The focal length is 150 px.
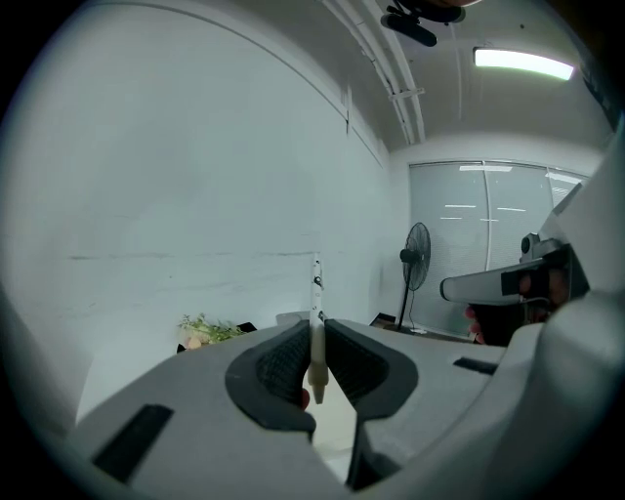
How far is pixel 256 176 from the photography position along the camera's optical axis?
20.68 inches

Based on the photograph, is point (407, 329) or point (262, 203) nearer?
point (262, 203)

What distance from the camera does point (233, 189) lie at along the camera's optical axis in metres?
0.468

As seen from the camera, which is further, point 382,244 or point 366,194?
point 382,244

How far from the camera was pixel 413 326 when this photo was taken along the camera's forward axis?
180.5 centimetres

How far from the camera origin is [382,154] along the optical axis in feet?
5.555

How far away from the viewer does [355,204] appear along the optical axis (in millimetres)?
1166

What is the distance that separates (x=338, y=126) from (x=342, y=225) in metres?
0.757

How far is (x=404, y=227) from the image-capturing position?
6.221 ft

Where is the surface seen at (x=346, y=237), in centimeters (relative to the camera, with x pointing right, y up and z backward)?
(24.6, 8.4, -107.9)

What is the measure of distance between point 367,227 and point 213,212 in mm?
1294

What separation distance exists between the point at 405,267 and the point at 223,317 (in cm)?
193.9

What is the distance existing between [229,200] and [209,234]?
135mm

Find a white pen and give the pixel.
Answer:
[315,313]

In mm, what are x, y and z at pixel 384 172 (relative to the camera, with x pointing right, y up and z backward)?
(959, 1037, -1749)

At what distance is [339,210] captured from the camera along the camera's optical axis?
97.9cm

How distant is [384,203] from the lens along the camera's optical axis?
5.803ft

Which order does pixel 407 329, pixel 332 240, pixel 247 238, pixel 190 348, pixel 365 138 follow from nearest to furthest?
pixel 190 348 < pixel 247 238 < pixel 332 240 < pixel 365 138 < pixel 407 329
